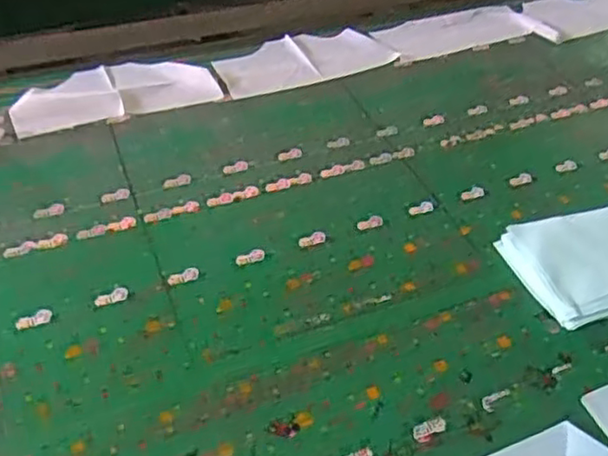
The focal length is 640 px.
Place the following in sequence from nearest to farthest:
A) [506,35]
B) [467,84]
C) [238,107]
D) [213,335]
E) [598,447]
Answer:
[598,447] < [213,335] < [238,107] < [467,84] < [506,35]

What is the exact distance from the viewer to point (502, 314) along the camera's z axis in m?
0.679

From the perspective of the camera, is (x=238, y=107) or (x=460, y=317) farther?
(x=238, y=107)

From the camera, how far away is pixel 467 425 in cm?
58.4

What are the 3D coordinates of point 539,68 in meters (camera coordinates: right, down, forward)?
(0.390, -0.265, 1.055)

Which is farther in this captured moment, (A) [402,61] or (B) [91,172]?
(A) [402,61]

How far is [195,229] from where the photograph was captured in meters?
0.746

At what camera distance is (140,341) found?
63.0 centimetres

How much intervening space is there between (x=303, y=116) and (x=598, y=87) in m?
0.488

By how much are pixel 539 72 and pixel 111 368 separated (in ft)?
2.673

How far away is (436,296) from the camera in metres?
0.694

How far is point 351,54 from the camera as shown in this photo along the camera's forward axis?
3.441 ft

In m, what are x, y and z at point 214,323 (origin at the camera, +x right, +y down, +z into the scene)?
(-0.091, 0.098, 0.650)

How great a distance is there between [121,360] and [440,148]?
0.511 m

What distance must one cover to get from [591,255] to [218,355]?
1.412ft

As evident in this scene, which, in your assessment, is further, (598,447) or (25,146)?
(25,146)

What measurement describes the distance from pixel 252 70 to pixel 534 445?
2.166 feet

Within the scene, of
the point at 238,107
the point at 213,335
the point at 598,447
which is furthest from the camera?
the point at 238,107

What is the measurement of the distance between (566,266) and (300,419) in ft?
1.132

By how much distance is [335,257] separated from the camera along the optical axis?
0.723 metres

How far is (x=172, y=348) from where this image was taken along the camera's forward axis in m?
0.625

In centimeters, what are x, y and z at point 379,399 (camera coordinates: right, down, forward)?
(7.1, 16.0, 59.7)

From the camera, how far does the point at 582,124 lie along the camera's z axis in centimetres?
94.3
